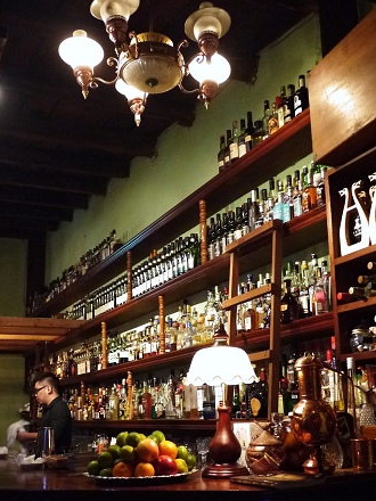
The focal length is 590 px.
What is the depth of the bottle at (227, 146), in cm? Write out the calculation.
Endpoints: (228, 129), (227, 166)
Real size ≈ 23.2 cm
Size in pixels = √((228 − 227)² + (166 − 129)²) = 37 px
Depth = focal length × real size ÷ size in pixels = 590 × 23.2 ÷ 37 = 369.9 cm
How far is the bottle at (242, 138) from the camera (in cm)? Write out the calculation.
Endpoints: (241, 119), (242, 156)
Real size ≈ 22.6 cm
Size in pixels = √((242 − 241)² + (156 − 119)²) = 37 px
Depth = focal length × real size ÷ size in pixels = 590 × 22.6 ÷ 37 = 360.4 cm
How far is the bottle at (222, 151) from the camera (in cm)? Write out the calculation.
Endpoints: (222, 135), (220, 172)
Real size ≈ 25.8 cm
Size in pixels = √((222 − 220)² + (172 − 135)²) = 37 px
Depth = focal length × real size ÷ size in pixels = 590 × 25.8 ÷ 37 = 411.4 cm
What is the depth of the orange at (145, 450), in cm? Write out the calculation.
Endpoints: (147, 438), (147, 462)
Real size ≈ 8.7 cm
Size in pixels = 462 − 438 = 24 px
Depth = focal length × real size ÷ size in pixels = 590 × 8.7 ÷ 24 = 213.9 cm
